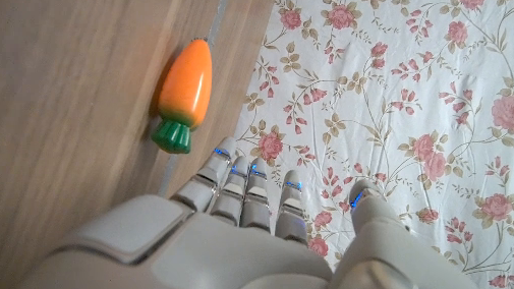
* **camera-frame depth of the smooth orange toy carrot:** 17.8 centimeters
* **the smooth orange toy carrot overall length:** 9.3 centimeters
